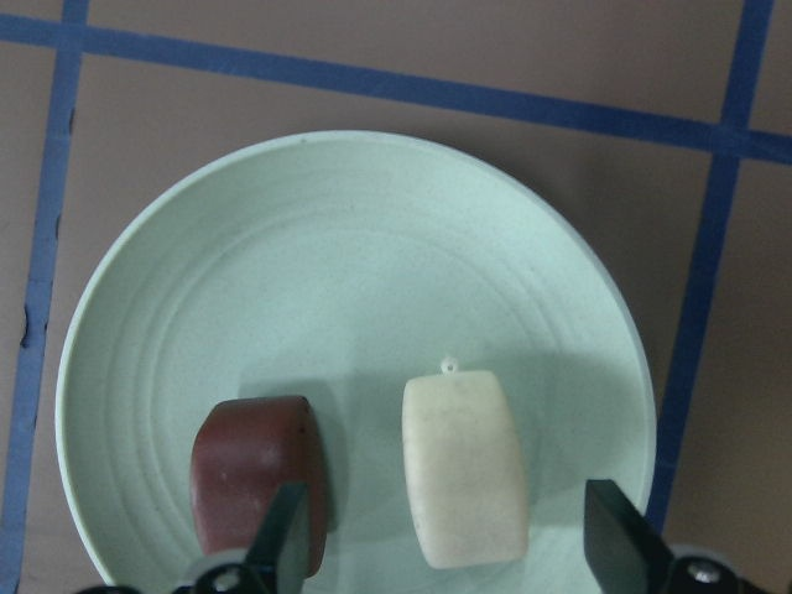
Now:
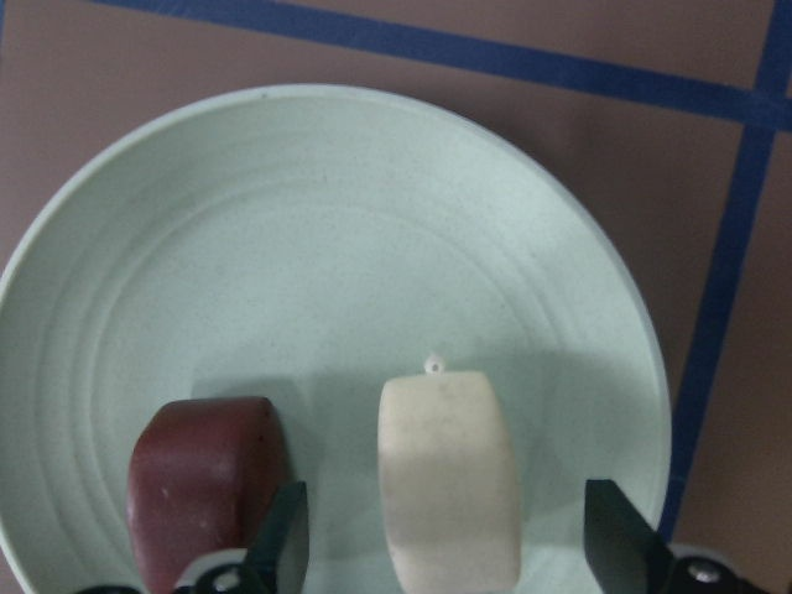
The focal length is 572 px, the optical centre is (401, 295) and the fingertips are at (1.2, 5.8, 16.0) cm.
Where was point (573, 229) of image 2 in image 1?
[565, 246]
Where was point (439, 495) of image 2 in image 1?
[457, 474]
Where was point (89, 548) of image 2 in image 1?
[150, 534]
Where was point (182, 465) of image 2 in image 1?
[236, 454]
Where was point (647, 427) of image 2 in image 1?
[636, 418]
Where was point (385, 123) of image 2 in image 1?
[404, 160]
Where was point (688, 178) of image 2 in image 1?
[666, 201]
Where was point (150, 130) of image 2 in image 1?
[207, 171]
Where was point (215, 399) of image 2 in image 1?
[260, 398]
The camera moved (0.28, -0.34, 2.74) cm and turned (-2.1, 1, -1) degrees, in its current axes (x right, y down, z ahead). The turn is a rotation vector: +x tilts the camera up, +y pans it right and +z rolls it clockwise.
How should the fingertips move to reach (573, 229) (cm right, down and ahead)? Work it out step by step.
Same point in image 1: (565, 246)
Lens distortion: small
Corrected for the turn = (565, 246) rotated by (2.1, -1, 1) degrees = (556, 228)
Shift in x = 556 - 573 = -17 px
Pixels from centre = 556 - 401 = 155 px
Depth = (focal length * move right - pixels from centre * move ahead) / shift = (572 * 0.28 - 155 * 2.74) / (-17) = (160.16 - 424.7) / (-17) = -264.54 / (-17) = 15.6 cm
Right of the camera = (x - centre x) * depth / focal length = (573 - 401) * 15.6 / 572 = 4.7 cm
Down from the camera = (y - centre y) * depth / focal length = (229 - 295) * 15.6 / 572 = -1.8 cm
From the fingertips = (right, down, depth) - fingertips = (4.7, -1.8, 15.6) - (1.2, 5.8, 16.0) = (3.5, -7.6, -0.4) cm
Between the fingers? no
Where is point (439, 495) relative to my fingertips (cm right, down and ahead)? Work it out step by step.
Same point in image 1: (457, 474)
Lens distortion: small
Corrected for the turn = (457, 474) rotated by (2.1, -1, 1) degrees = (443, 452)
Shift in y = 452 - 495 = -43 px
Pixels from centre = 452 - 295 = 157 px
Depth = (focal length * move down - pixels from centre * move ahead) / shift = (572 * (-0.34) - 157 * 2.74) / (-43) = (-194.48 - 430.18) / (-43) = -624.66 / (-43) = 14.5 cm
Right of the camera = (x - centre x) * depth / focal length = (439 - 401) * 14.5 / 572 = 1.0 cm
Down from the camera = (y - centre y) * depth / focal length = (495 - 295) * 14.5 / 572 = 5.1 cm
From the fingertips = (right, down, depth) - fingertips = (1.0, 5.1, 14.5) - (1.2, 5.8, 16.0) = (-0.2, -0.7, -1.5) cm
Between the fingers? yes
